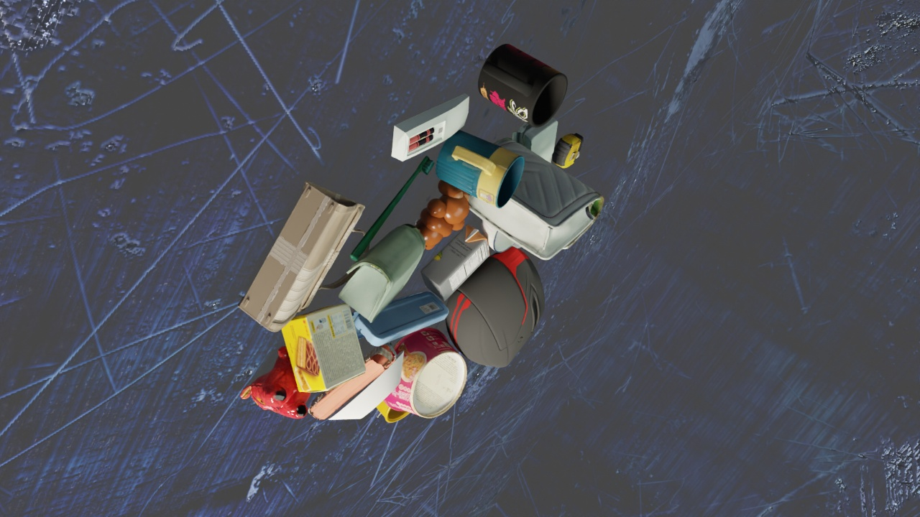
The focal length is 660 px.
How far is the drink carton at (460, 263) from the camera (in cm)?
117.5
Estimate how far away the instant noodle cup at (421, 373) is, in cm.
127.3
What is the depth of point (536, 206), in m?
1.010
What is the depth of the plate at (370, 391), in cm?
114.9
